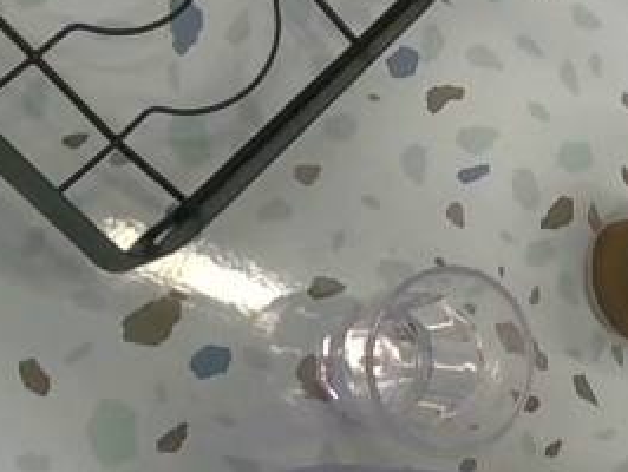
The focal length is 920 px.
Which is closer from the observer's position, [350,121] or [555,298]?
[350,121]

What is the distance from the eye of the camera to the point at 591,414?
0.40 meters

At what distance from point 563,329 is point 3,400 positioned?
0.23 metres

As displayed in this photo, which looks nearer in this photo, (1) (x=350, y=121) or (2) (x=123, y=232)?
(2) (x=123, y=232)

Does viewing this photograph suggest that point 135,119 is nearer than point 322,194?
Yes

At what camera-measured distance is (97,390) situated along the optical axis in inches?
12.98

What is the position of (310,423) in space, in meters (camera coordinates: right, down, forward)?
(-0.001, 0.073, 0.355)

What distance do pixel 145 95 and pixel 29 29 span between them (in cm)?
4.3

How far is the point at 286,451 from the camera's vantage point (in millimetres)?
350

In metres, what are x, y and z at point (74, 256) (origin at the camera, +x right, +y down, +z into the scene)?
(-0.083, 0.008, 0.333)

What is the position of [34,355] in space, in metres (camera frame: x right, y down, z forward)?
(-0.095, 0.041, 0.324)

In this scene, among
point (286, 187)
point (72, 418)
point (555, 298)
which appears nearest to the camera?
point (72, 418)

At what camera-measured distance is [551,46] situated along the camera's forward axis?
16.33 inches

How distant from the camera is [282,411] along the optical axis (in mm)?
352

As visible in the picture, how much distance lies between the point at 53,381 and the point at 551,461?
8.31 inches

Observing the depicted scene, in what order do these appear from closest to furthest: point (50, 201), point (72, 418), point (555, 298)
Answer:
point (50, 201)
point (72, 418)
point (555, 298)

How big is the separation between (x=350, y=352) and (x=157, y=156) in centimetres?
10.3

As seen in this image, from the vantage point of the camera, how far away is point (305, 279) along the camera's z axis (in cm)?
36.2

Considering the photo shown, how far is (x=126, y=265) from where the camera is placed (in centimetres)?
29.5

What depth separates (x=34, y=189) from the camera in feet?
0.93

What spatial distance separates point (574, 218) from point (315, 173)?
124 millimetres

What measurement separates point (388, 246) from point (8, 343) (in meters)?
0.15

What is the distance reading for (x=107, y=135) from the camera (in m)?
0.33
